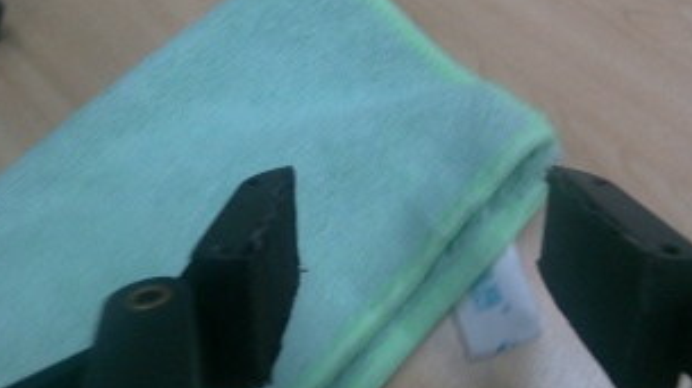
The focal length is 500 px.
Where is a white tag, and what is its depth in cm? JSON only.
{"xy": [498, 311], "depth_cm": 13.1}
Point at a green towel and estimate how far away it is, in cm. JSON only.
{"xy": [302, 80], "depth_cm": 15.8}
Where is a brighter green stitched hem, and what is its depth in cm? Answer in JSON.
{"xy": [450, 69], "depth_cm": 15.8}
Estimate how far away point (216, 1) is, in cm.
18.7
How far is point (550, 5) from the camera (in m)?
0.18
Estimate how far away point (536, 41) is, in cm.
16.9
